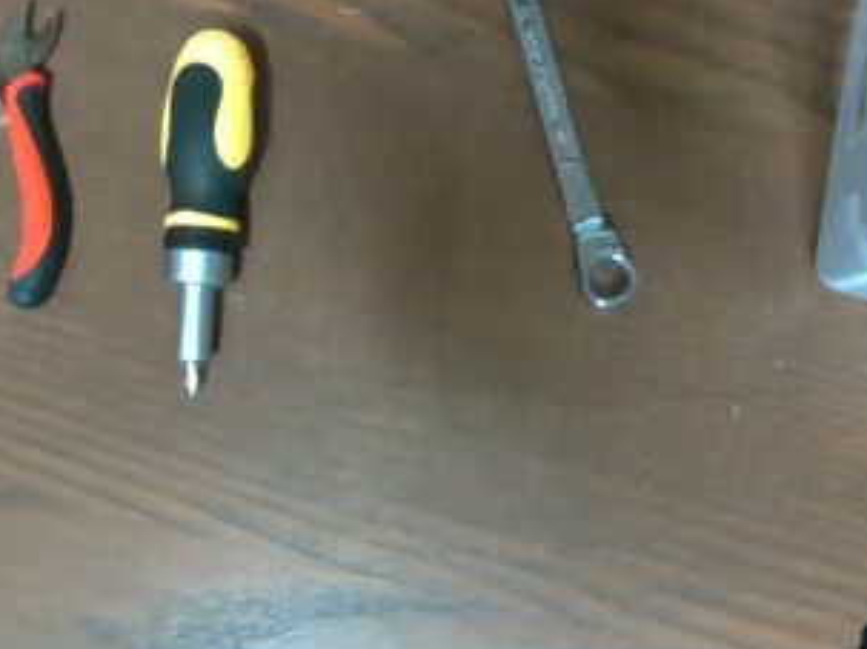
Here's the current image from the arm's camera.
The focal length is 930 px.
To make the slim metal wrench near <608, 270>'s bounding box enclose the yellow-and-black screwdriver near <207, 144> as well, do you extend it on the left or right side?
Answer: left
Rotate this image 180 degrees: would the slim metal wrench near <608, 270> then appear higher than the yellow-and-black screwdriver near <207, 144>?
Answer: yes
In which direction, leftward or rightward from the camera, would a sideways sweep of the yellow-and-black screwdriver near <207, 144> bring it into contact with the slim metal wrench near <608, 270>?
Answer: rightward
